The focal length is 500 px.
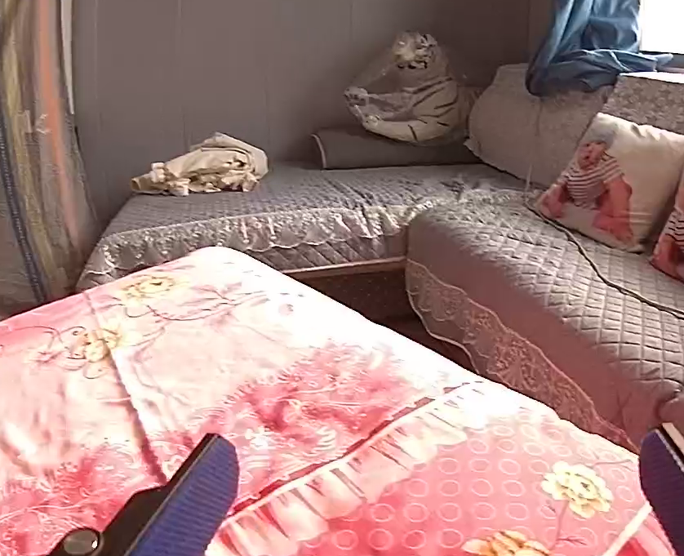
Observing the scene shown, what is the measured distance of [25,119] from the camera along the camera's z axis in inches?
59.89

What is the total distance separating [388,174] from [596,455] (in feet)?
5.81

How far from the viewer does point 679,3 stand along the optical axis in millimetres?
1491

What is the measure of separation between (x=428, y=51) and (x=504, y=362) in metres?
1.56

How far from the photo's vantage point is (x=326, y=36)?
2.17 metres

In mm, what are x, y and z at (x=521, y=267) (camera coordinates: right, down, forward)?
(370, -23, 993)

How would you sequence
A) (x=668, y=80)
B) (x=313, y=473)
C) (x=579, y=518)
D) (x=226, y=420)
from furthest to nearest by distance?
(x=668, y=80) > (x=226, y=420) > (x=313, y=473) > (x=579, y=518)

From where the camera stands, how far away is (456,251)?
1194mm

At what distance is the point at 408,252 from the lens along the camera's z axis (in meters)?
1.48

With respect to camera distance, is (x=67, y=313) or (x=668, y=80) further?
(x=668, y=80)

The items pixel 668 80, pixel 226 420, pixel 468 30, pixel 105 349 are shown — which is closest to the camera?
pixel 226 420

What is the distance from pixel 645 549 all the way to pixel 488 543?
108mm

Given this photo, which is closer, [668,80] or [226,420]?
[226,420]

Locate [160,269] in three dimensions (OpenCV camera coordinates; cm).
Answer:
(-27.5, -1.4, 72.3)

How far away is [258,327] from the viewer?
0.53m

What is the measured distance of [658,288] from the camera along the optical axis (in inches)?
35.36

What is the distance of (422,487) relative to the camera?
11.96 inches

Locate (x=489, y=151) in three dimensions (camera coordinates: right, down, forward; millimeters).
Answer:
(637, -567, 2110)

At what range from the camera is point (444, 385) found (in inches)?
16.28

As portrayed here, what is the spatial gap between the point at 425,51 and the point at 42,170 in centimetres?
162.5

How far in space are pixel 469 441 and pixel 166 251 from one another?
1217 mm

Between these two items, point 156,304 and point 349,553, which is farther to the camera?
point 156,304

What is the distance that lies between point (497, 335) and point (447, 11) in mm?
1931
